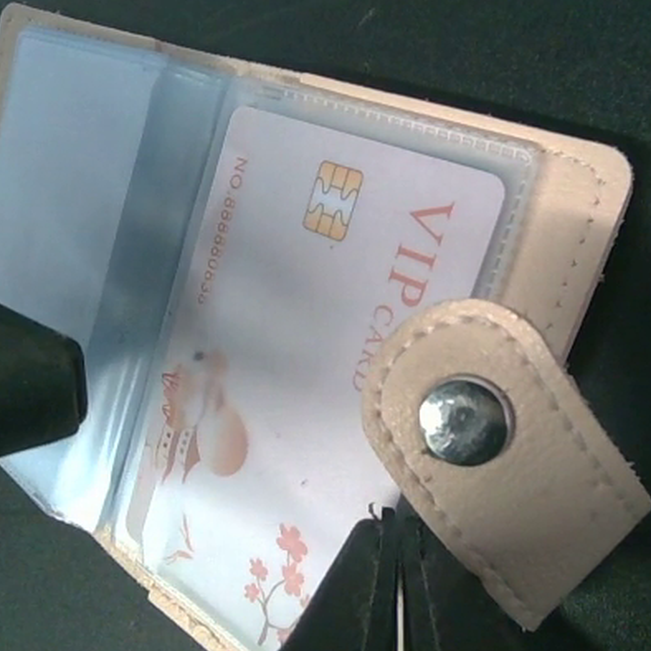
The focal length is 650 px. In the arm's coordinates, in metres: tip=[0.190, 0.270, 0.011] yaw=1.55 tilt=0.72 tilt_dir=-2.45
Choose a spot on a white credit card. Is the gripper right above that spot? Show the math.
White credit card: pixel (334, 233)
Going straight down, the gripper lands at: (418, 543)
Error right in the image ~ -0.011 m
Error up in the image ~ 0.049 m
Image right, in the arm's axes = (cos(yaw), sin(yaw)) = (cos(1.55), sin(1.55)) = (0.021, 1.000)
Image up, in the arm's axes = (-sin(yaw), cos(yaw)) = (-1.000, 0.021)
Move = error right * image right + error up * image up = -0.011 * (0.021, 1.000) + 0.049 * (-1.000, 0.021) = (-0.049, -0.010) m
Target = tip + move = (0.190, 0.270) + (-0.049, -0.010) = (0.141, 0.260) m
Length of the move = sqrt((-0.049)**2 + (-0.010)**2) = 0.050 m
Lined up (within 0.02 m)? 0.050 >= 0.02, so no
